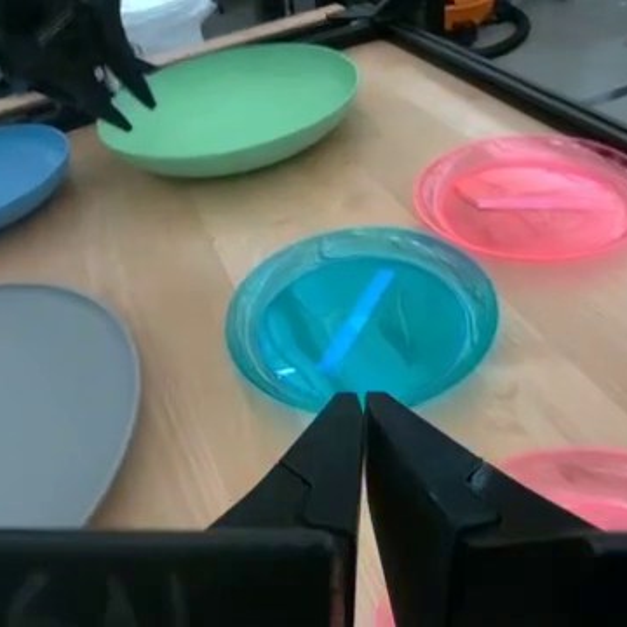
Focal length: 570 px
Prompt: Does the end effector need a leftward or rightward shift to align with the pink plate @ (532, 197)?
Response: Right, I think.

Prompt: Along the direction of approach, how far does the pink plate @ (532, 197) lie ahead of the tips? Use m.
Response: 0.314 metres from the fingertips.

